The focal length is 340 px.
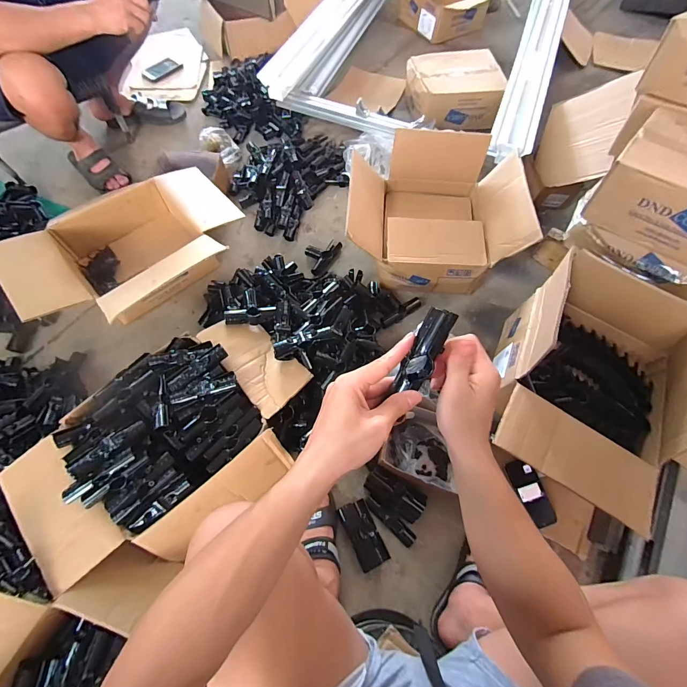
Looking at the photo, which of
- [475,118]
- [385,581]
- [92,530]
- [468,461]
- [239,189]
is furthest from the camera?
[475,118]

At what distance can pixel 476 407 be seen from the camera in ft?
1.146

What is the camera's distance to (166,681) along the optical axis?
25.9 centimetres

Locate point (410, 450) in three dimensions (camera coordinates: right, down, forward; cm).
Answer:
(15.2, 24.4, 77.6)

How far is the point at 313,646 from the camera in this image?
0.386 m

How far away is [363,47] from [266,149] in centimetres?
86.9

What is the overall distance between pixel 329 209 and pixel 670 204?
0.861m

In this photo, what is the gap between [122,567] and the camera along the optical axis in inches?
24.49

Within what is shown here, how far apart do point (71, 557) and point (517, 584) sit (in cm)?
71.6

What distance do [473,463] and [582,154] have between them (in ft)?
3.936

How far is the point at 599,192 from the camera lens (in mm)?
772

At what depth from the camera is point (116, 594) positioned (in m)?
0.623

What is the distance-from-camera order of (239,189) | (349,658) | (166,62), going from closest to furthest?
(349,658), (239,189), (166,62)

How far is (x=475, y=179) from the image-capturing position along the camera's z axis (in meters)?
1.044

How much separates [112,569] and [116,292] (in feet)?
1.865

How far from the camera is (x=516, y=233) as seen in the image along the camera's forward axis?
869 mm

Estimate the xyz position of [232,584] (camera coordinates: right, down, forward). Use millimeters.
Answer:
(-91, 198, 280)

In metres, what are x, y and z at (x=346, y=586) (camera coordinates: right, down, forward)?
(0.006, 0.499, 0.701)

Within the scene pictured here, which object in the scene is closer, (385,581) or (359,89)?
(385,581)

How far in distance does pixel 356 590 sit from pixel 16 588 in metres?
0.650

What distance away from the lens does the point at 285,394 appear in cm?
73.9

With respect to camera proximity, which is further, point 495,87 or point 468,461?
point 495,87

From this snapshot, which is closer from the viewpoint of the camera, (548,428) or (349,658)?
(349,658)
